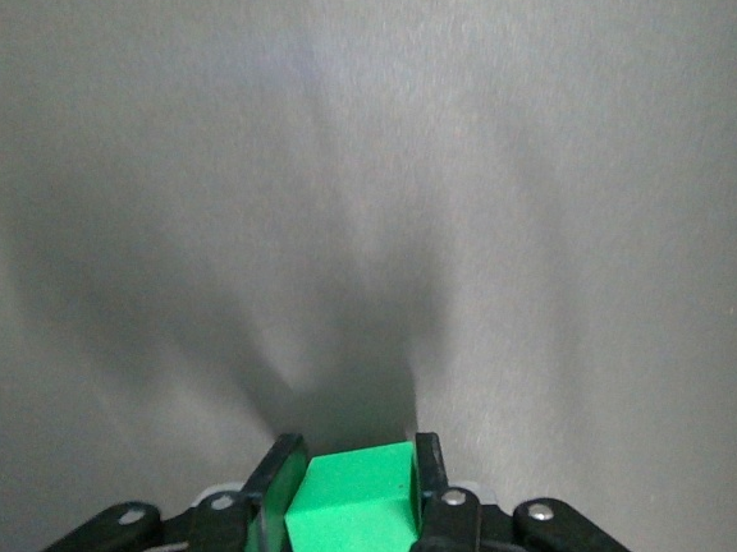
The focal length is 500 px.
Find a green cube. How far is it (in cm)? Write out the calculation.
Pixel: (349, 516)
Endpoints: (287, 524), (413, 518)
Span in the image = sqrt((413 - 287)^2 + (524 - 518)^2) = 126 px
True span ≈ 3.4 cm
Distance from the camera = focal length * true span / span in the image = 500 * 3.4 / 126 = 13.5 cm
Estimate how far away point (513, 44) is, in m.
0.146
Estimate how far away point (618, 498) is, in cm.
17.5
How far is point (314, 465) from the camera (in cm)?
15.6
